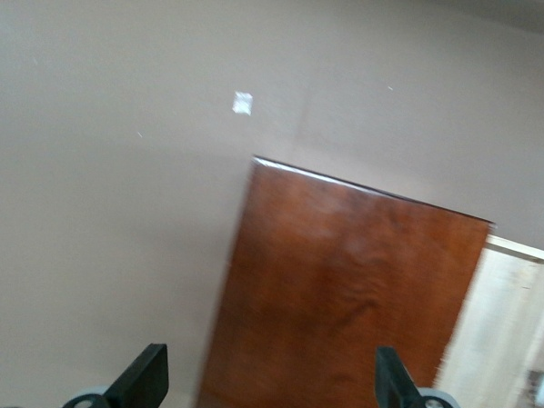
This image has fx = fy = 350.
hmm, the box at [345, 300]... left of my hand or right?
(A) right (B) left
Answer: A
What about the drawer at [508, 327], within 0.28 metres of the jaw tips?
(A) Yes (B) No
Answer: B
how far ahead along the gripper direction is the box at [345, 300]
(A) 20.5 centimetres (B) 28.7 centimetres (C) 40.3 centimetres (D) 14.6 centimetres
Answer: A
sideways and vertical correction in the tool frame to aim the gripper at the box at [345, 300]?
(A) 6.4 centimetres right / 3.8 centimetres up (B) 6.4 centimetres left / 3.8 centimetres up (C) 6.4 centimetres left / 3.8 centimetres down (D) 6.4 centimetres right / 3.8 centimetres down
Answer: D
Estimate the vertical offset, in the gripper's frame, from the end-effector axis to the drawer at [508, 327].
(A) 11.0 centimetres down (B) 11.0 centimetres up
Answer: A
